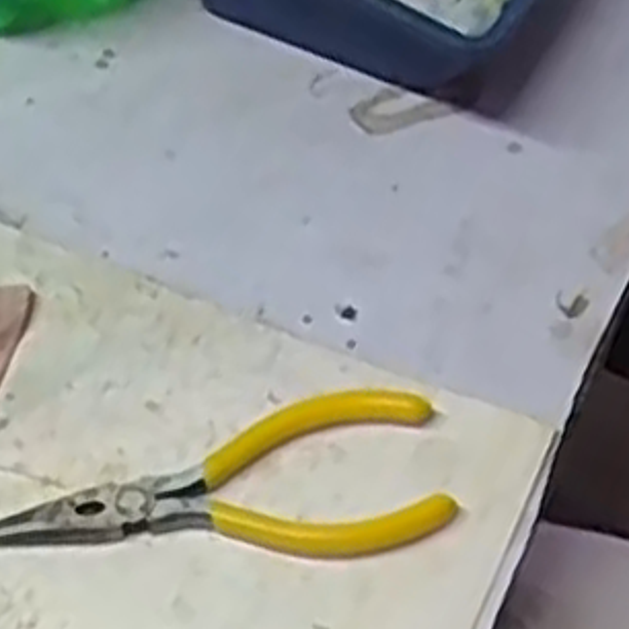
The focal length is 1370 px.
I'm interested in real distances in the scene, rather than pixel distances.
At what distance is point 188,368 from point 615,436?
0.502 meters

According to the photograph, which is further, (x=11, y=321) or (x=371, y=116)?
(x=371, y=116)

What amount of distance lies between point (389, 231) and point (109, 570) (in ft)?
0.462

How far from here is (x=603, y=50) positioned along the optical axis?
48.0cm

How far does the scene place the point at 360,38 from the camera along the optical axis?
0.451m

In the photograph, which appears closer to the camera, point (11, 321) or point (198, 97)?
point (11, 321)

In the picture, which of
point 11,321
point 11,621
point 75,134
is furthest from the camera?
point 75,134

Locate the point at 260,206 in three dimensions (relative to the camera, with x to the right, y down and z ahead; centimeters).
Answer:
(-1.8, -3.5, 44.5)

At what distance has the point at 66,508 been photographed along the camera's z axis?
372 mm

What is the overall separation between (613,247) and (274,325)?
0.361 ft

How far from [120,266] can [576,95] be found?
6.52 inches

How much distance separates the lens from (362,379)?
0.403m

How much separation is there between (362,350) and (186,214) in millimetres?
78

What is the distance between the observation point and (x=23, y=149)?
45.7 cm

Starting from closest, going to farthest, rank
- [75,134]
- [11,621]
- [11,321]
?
1. [11,621]
2. [11,321]
3. [75,134]

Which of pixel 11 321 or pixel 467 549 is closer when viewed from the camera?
pixel 467 549

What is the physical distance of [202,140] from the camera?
0.462 metres

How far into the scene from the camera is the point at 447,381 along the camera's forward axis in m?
0.403

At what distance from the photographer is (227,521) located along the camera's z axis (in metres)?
0.372

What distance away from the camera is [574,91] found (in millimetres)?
468

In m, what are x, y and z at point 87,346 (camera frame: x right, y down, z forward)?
(-0.068, 0.010, 0.412)

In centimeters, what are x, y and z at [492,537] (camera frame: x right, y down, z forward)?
(4.8, 6.0, 37.0)

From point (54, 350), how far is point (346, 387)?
88 mm
